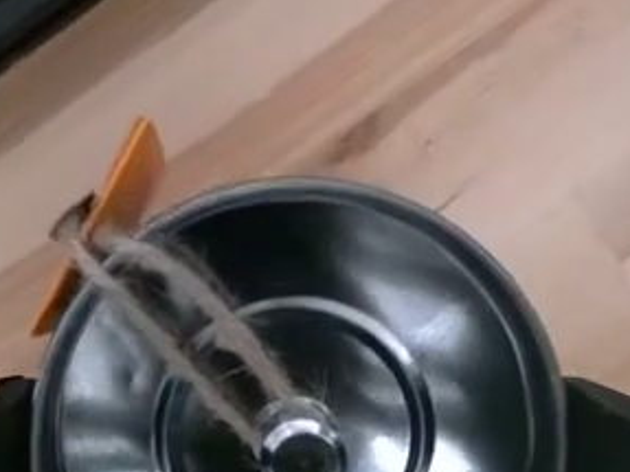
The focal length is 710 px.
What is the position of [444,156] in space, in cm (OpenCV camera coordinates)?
(3.2, -2.0, 18.6)

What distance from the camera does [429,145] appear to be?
0.609 ft

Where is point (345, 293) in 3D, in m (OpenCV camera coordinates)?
(0.004, 0.008, 0.097)

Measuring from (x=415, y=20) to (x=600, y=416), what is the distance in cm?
11.7

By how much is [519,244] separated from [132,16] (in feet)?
0.370

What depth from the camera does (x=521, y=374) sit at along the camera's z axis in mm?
99

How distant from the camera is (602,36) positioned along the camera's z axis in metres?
0.191

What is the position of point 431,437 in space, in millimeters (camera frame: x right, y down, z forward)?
(16, 28, 97)

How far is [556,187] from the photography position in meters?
0.190

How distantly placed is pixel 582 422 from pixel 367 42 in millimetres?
113

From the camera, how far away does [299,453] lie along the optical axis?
0.091 metres

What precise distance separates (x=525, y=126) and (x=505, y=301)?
100 mm

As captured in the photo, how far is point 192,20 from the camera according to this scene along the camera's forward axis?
178 millimetres

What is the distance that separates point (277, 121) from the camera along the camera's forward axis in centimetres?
18.1

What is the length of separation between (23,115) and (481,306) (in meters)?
0.126

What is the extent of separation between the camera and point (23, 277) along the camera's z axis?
0.566ft

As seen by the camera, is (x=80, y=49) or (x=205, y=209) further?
(x=80, y=49)

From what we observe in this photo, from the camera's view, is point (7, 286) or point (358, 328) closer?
point (358, 328)

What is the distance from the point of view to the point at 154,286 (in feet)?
0.305

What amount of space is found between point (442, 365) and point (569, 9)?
0.126m

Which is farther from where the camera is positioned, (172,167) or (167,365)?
(172,167)
